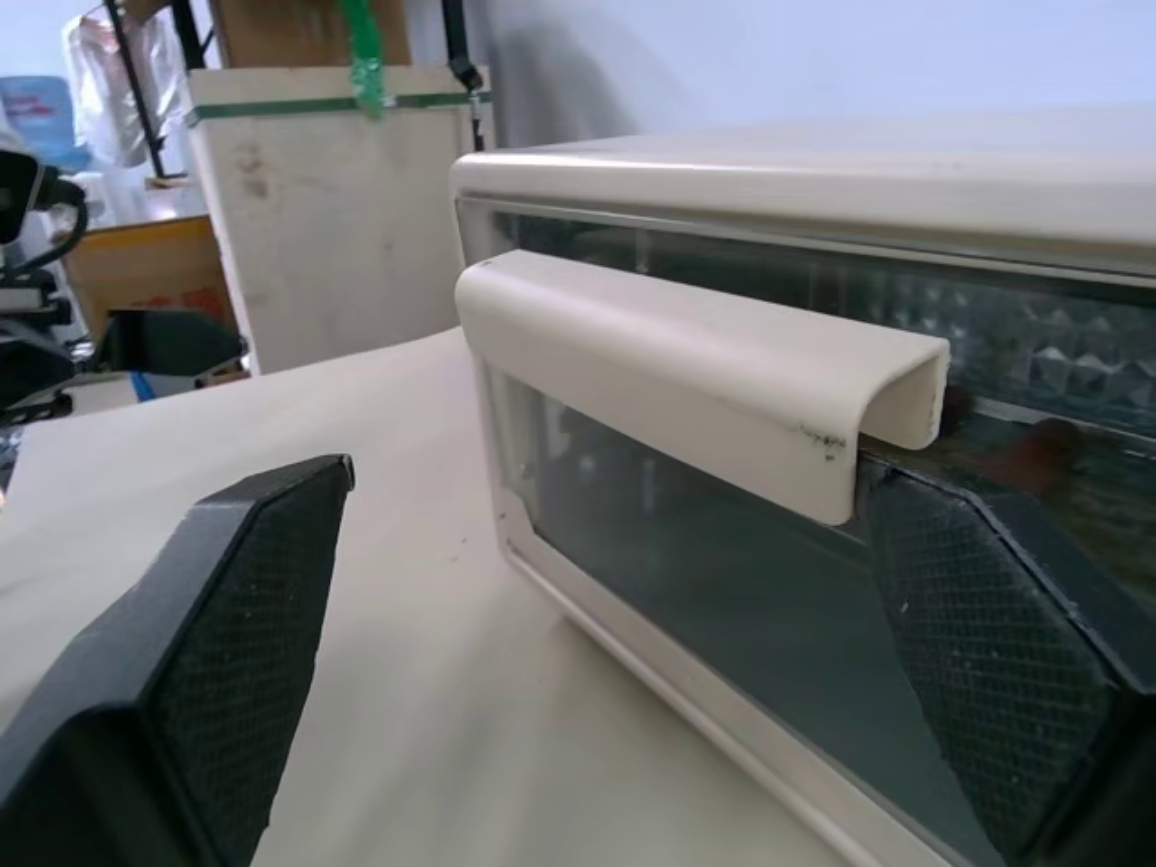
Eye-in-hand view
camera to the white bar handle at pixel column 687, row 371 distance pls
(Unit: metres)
I'd estimate 0.121 metres.

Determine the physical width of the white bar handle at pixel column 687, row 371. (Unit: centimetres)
It measures about 3.5 centimetres.

